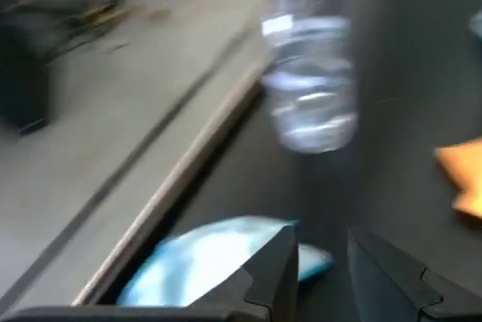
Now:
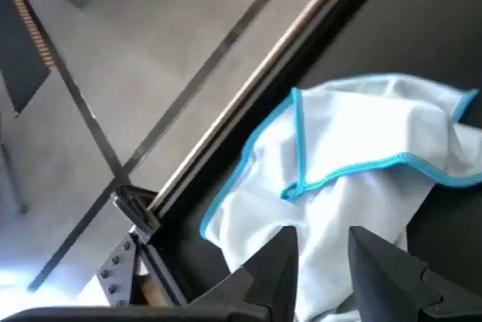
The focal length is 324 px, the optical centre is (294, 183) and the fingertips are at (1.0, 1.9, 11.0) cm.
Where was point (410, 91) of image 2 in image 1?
[252, 227]
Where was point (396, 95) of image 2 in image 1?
[246, 230]
